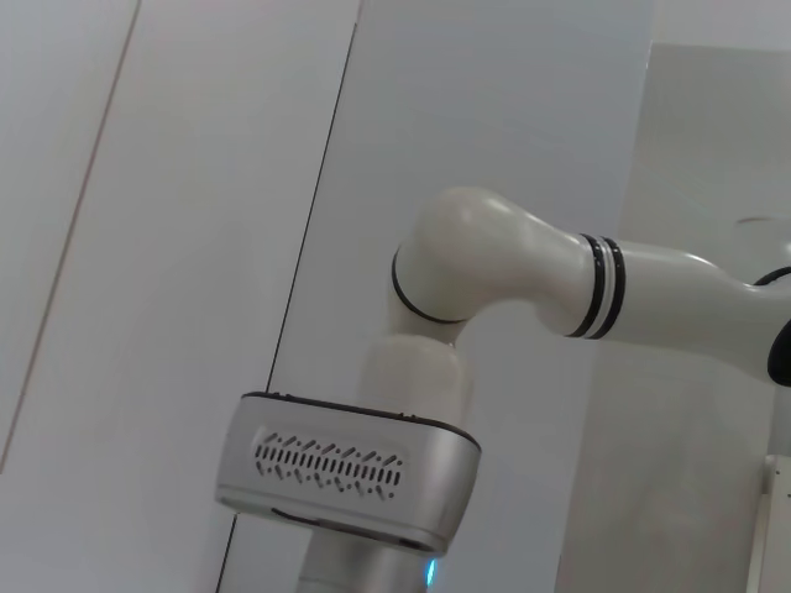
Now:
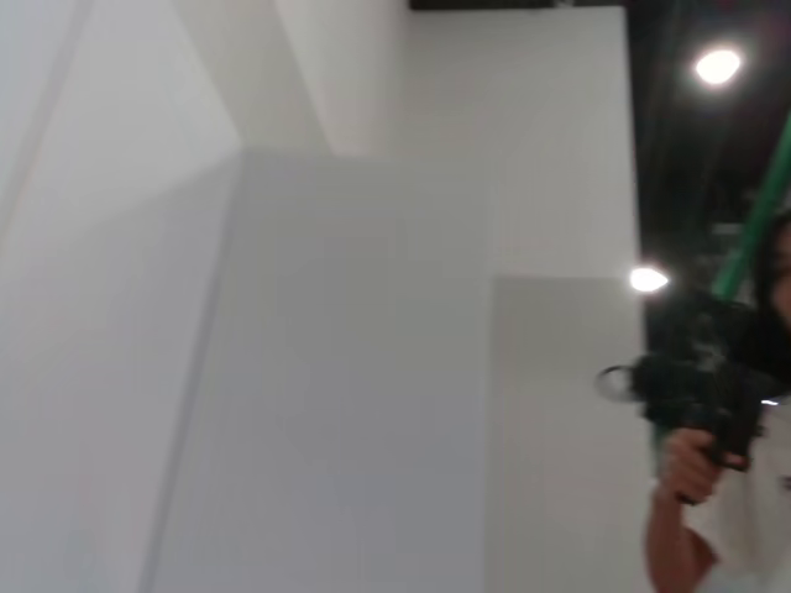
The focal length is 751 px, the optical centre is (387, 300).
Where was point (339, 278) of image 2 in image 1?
[472, 26]
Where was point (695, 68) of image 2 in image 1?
out of view
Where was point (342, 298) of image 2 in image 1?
[475, 49]
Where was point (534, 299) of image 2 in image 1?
[682, 68]
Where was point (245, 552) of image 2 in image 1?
[367, 294]
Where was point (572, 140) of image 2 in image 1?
out of view
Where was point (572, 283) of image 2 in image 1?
[729, 51]
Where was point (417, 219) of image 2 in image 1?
out of view
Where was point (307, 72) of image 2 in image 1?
out of view
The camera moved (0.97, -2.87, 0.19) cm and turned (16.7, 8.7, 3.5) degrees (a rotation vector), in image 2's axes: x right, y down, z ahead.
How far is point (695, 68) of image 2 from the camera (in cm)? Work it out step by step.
Same point in image 1: out of view, so can't triangulate
Depth: about 367.5 cm
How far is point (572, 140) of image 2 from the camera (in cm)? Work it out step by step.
Same point in image 1: out of view, so can't triangulate
Depth: about 232.3 cm
